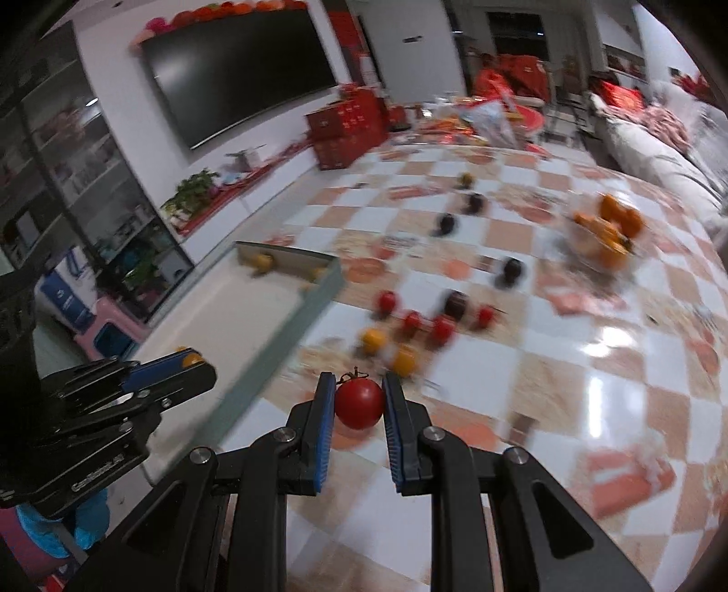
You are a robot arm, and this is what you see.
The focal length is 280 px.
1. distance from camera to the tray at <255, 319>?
Relative to the camera, the tray at <255, 319> sits at a depth of 303 mm.
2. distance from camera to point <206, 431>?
The camera is separated from point <206, 431> by 188 mm.
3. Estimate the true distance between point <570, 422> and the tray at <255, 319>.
distance from point <570, 422> to the tray at <255, 319> is roughly 319 mm
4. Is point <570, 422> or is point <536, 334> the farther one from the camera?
Seen from the camera, of point <570, 422> and point <536, 334> the further one is point <536, 334>.
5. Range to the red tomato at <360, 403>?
The distance between the lens and the red tomato at <360, 403> is 105 mm.
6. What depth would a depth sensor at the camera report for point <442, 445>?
The estimated depth of point <442, 445> from the camera is 70 mm.
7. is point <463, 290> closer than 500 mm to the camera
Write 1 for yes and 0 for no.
1
